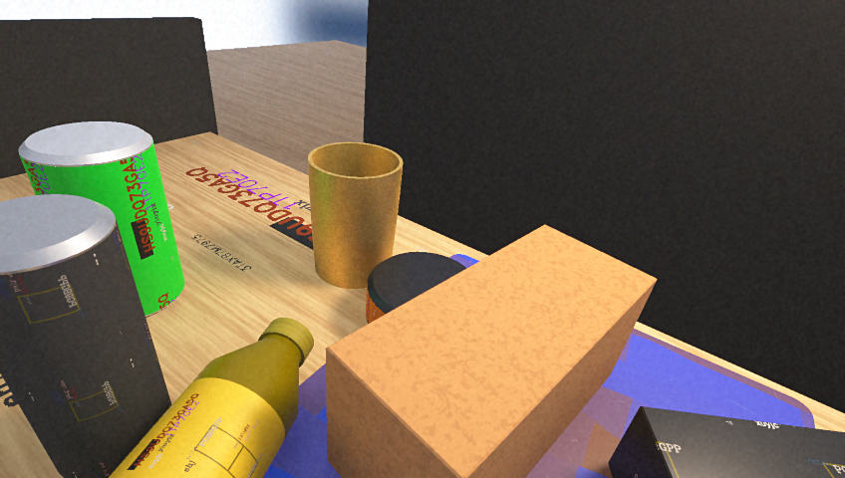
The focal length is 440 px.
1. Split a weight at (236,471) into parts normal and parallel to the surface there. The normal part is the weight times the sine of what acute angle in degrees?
32 deg.
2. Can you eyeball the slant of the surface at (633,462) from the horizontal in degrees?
90 deg.
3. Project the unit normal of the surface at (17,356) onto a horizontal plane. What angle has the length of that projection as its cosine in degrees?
0 deg.
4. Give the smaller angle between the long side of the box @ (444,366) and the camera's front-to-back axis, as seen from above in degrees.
41 deg.
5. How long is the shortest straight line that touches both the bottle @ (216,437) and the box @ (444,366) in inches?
0.7 inches.
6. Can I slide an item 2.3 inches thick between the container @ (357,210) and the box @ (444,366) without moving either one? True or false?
True.
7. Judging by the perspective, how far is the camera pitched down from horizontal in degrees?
32 deg.
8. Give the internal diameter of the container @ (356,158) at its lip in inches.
2.6 inches.
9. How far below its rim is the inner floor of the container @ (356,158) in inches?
3.8 inches.
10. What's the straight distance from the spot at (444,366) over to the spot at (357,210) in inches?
6.3 inches.
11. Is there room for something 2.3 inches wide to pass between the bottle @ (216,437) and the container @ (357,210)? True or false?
True.
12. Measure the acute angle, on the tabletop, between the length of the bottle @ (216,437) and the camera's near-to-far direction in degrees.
10 deg.
